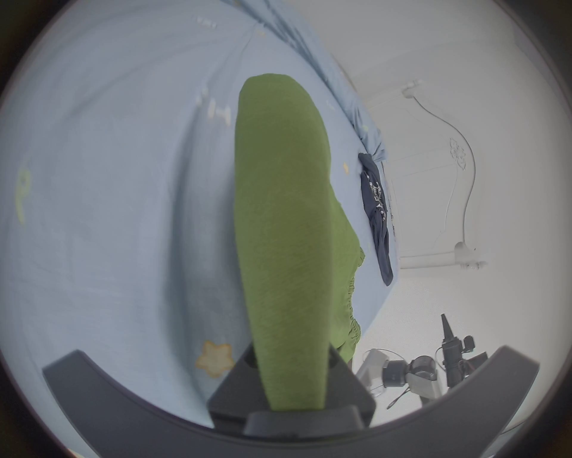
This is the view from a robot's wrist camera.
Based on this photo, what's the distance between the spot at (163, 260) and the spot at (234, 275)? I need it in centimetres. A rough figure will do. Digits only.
6
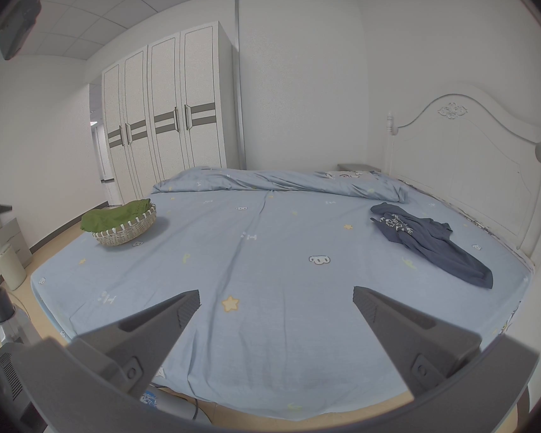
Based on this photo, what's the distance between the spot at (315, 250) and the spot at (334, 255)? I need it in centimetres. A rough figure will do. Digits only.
5
